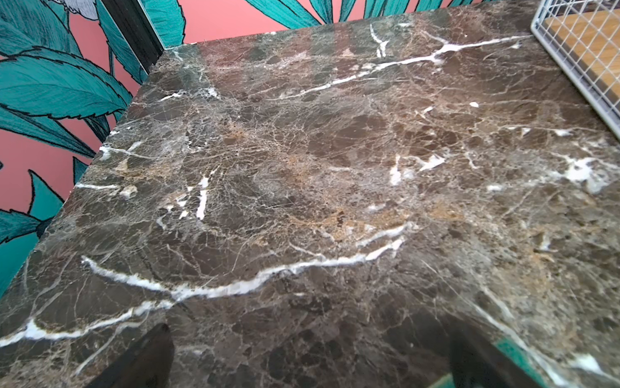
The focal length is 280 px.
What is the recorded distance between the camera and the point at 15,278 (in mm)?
208

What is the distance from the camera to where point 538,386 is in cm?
6.9

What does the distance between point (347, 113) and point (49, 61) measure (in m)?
0.32

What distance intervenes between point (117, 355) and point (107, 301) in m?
0.04

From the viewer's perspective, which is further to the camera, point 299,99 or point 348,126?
point 299,99

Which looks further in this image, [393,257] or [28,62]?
[28,62]

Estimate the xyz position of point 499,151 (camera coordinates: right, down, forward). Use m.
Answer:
(0.138, -0.030, 0.204)

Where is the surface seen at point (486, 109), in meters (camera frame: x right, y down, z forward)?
(0.145, -0.066, 0.229)

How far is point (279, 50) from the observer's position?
333 millimetres

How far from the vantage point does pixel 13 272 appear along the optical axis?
0.859 feet

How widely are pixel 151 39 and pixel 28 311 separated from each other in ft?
1.17

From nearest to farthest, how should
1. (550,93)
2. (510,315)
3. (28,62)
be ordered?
(510,315)
(550,93)
(28,62)

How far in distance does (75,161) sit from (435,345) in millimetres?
389

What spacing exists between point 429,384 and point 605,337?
8.5cm

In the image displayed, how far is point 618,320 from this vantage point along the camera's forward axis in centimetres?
14.0

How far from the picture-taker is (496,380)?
0.247 feet

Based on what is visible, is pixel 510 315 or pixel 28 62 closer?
pixel 510 315

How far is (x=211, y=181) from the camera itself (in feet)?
0.76

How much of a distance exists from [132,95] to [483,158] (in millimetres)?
452

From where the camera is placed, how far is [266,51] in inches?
13.24

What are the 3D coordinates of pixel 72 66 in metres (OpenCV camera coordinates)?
(-0.275, -0.138, 0.315)

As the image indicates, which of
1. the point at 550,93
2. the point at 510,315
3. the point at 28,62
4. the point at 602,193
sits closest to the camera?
the point at 510,315

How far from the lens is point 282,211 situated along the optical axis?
205mm
